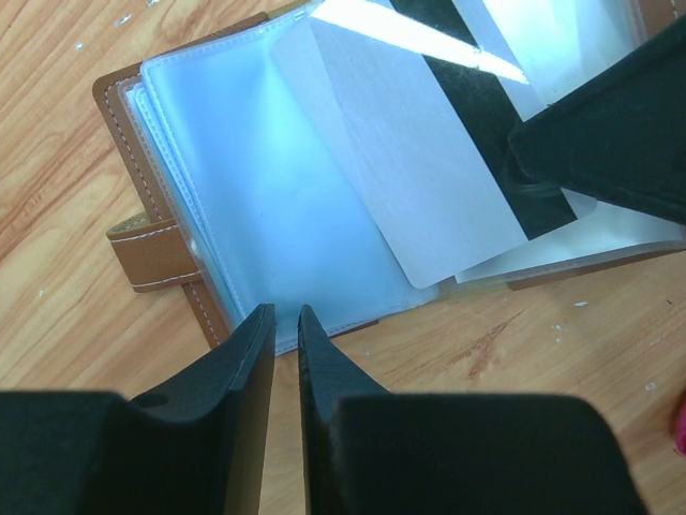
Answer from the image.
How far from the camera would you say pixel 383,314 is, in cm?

That's 15.5 cm.

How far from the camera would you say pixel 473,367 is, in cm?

That's 16.5 cm.

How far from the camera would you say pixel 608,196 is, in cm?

That's 10.6 cm.

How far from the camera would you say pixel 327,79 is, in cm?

That's 13.1 cm.

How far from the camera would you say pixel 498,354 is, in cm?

That's 16.5 cm.

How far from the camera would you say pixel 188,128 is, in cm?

That's 13.4 cm.

